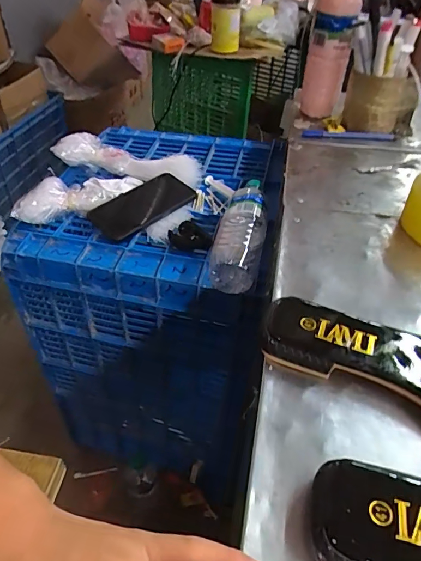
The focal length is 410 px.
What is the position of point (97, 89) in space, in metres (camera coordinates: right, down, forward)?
(-0.581, -0.984, 2.120)

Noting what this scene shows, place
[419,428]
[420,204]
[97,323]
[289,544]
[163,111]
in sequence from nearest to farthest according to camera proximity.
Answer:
[289,544], [419,428], [420,204], [97,323], [163,111]

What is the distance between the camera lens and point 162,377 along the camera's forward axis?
0.739 m

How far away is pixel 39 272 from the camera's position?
1.997 feet

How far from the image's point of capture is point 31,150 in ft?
5.659

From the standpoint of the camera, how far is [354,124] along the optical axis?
650 mm

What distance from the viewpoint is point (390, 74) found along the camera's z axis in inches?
23.23

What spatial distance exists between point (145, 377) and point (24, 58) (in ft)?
6.595

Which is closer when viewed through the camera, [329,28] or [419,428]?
[419,428]

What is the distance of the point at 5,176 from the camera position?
1586 millimetres

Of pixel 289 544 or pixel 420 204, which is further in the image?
pixel 420 204

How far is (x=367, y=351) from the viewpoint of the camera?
1.052ft

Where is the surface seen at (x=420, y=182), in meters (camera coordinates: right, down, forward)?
(0.239, -0.112, 0.472)

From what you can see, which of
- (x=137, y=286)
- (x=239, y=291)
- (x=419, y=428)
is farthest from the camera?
(x=137, y=286)

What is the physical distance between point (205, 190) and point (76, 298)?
293 mm

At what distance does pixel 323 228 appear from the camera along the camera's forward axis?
18.60 inches

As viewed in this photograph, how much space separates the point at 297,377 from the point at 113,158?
567mm

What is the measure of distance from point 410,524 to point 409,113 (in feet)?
1.996

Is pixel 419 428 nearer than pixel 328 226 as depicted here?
Yes

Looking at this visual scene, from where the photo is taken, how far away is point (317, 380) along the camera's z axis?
328 millimetres

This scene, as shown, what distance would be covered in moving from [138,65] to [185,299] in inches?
83.88

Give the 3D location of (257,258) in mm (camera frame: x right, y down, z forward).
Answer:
(64, -30, 569)

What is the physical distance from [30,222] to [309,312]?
1.536ft
